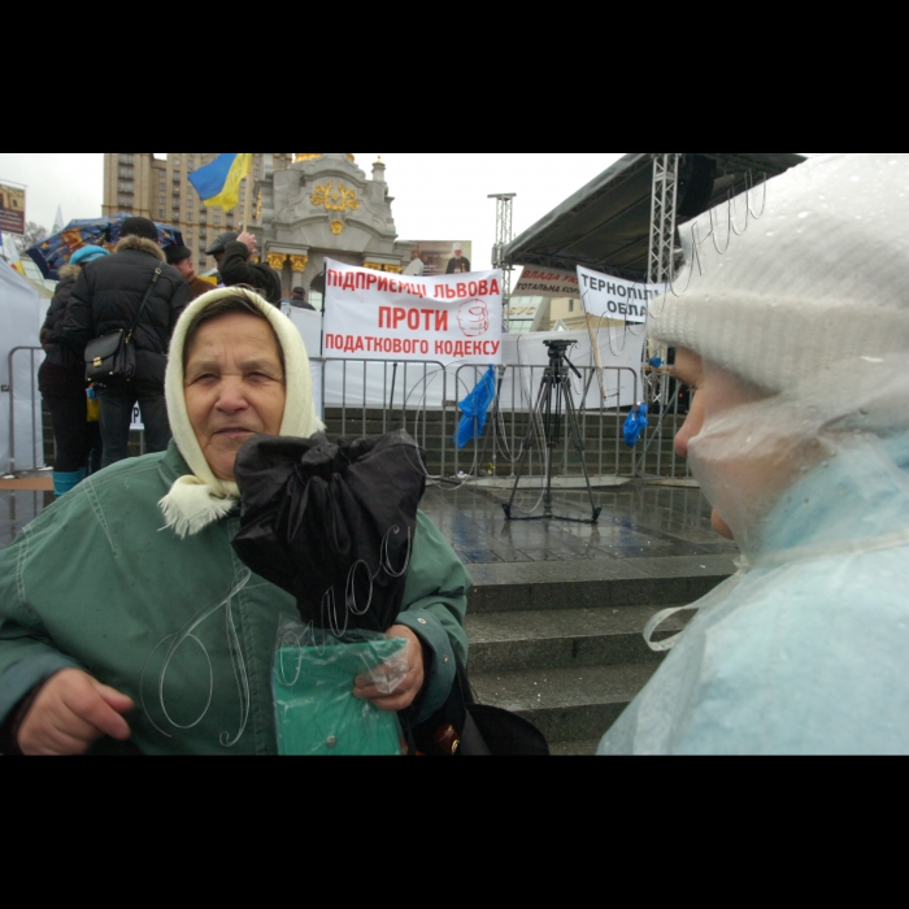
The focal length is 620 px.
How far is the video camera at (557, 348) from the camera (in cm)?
511.3
